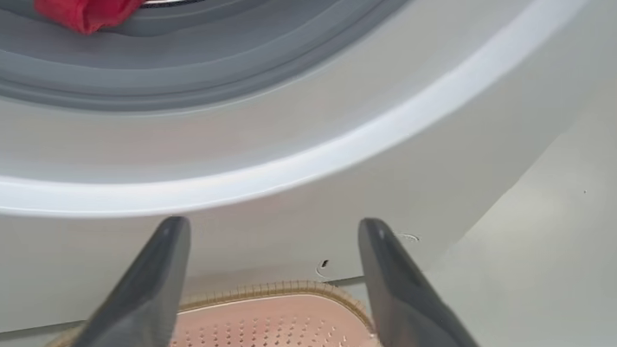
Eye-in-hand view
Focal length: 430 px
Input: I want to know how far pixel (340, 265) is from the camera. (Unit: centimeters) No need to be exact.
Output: I'd say 42 centimeters.
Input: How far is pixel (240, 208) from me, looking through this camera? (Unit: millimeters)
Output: It's 276 millimeters away.
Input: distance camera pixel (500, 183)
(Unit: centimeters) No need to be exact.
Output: Close to 35 centimeters.
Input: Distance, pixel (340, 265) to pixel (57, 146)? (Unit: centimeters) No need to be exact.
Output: Somewhere around 28 centimeters.
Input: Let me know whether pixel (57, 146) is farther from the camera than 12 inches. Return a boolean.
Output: false
